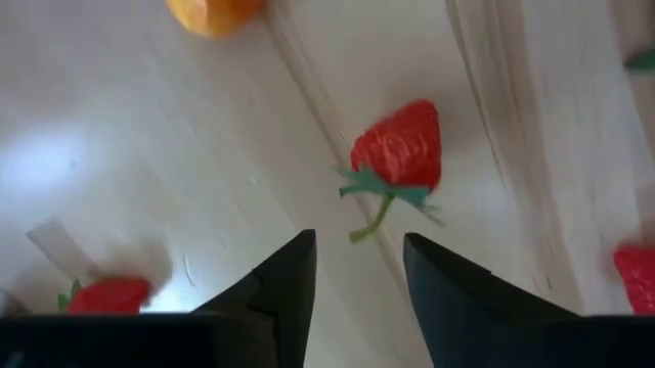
Find the distance between the strawberry @ (399, 152) and the camera. I need it in metres. No need to be exact. Number only.
Answer: 0.10
At what distance from the camera does pixel (81, 228) appear (metres)? No need to be exact. Number only.
Answer: 0.16
How much distance lies between pixel (233, 158) and pixel (314, 333), point to point (metres)? No need to be exact. Number only.
Answer: 0.10
I want to know how far pixel (575, 126) is from the camera. I need it in metres. No need to be exact. Number only.
Answer: 0.12
